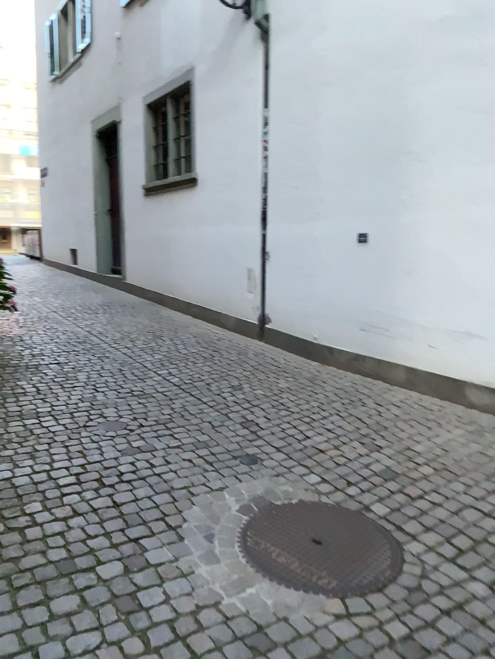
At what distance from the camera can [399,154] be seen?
4.36m

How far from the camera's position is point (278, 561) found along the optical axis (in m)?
2.31

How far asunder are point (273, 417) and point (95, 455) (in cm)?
131

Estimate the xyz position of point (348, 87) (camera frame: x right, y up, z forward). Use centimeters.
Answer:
(86, 200, 465)

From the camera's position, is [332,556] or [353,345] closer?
[332,556]

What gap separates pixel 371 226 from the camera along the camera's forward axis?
4.63 m

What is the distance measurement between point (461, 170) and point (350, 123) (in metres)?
1.16

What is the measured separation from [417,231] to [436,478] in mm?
2023

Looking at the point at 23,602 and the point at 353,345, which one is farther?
the point at 353,345

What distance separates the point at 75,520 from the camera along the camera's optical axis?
2500mm

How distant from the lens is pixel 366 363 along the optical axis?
480cm

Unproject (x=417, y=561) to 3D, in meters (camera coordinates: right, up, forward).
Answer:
(0.74, -1.03, 2.37)

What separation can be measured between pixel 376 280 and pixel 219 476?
2.37m

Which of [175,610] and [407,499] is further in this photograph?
[407,499]

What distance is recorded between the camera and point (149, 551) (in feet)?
7.58

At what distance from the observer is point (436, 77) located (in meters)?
4.04

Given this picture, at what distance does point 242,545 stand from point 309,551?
29 centimetres

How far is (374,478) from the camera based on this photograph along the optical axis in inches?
121

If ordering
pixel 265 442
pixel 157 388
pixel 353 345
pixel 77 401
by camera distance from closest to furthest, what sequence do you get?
pixel 265 442
pixel 77 401
pixel 157 388
pixel 353 345

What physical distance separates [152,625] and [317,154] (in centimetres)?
414

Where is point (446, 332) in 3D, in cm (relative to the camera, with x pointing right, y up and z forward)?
(151, -7, 414)

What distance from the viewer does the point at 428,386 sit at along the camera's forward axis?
4.30 metres

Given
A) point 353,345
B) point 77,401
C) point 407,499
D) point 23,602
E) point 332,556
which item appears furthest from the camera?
point 353,345
